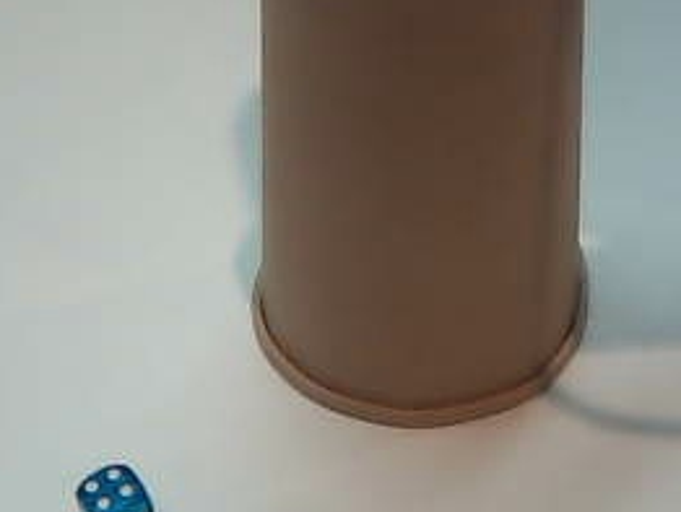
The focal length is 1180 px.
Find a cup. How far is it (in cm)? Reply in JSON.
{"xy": [422, 185], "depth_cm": 20.3}
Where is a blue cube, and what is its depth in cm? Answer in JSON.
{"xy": [118, 508], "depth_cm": 21.9}
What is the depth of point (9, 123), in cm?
32.2
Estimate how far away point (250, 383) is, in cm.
25.1
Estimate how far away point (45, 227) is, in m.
0.291
